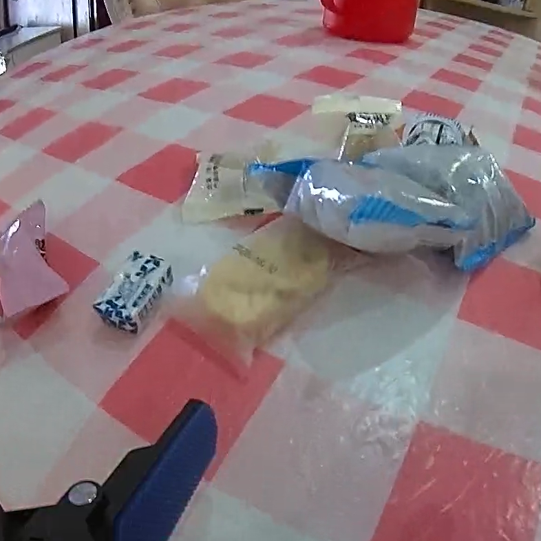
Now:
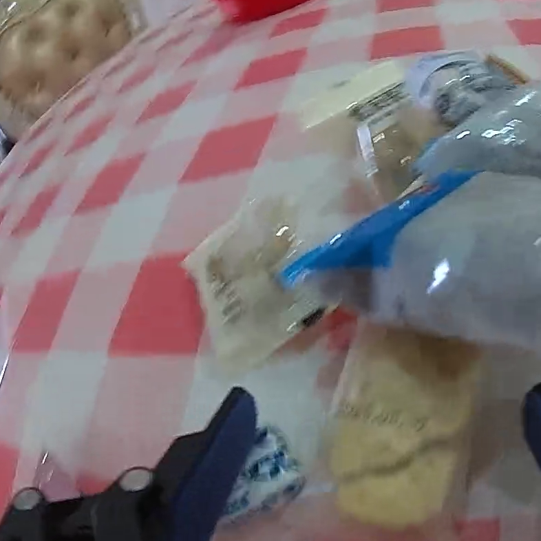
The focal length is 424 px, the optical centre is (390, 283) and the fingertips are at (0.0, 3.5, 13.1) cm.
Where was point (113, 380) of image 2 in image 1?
[107, 195]
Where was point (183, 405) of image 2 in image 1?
[146, 224]
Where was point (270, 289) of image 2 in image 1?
[239, 182]
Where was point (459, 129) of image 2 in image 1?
[401, 148]
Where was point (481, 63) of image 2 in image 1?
[458, 132]
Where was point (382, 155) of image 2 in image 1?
[353, 150]
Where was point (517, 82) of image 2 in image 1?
[468, 147]
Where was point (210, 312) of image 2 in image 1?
[196, 182]
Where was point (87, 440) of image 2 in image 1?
[68, 218]
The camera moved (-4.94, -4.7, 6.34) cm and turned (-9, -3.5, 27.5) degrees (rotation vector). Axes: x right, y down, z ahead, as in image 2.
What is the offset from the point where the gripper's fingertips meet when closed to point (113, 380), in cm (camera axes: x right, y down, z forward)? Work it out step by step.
In image 1: (107, 195)
Lens distortion: noticeable, but triangulation still works here
Without the rotation = (107, 195) rotated by (9, 3.5, -27.5) degrees = (114, 265)
Disparity in y = 265 − 380 = -115 px
Pixels from centre = 265 − 283 = -18 px
Depth = (focal length × move down − pixels from centre × move ahead) / disparity = (424 × (-4.7) − (-18) × 6.34) / (-115) = (-1992.8 − (-114.12)) / (-115) = -1878.68 / (-115) = 16.3 cm
Right of the camera ≈ -12.9 cm
Down from the camera ≈ 4.5 cm
From the fingertips = (right, down, depth) − fingertips = (-12.9, 4.5, 16.3) − (0.0, 3.5, 13.1) = (-12.9, 1.0, 3.2) cm
Between the fingers? no
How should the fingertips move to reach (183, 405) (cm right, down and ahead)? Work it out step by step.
In image 1: (146, 224)
Lens distortion: noticeable, but triangulation still works here
Without the rotation = (146, 224) rotated by (9, 3.5, -27.5) degrees = (161, 273)
Disparity in y = 273 − 405 = -132 px
Pixels from centre = 273 − 283 = -10 px
Depth = (focal length × move down − pixels from centre × move ahead) / disparity = (424 × (-4.7) − (-10) × 6.34) / (-132) = (-1992.8 − (-63.4)) / (-132) = -1929.4 / (-132) = 14.6 cm
Right of the camera ≈ -8.1 cm
Down from the camera ≈ 4.7 cm
From the fingertips = (right, down, depth) − fingertips = (-8.1, 4.7, 14.6) − (0.0, 3.5, 13.1) = (-8.1, 1.2, 1.5) cm
Between the fingers? no
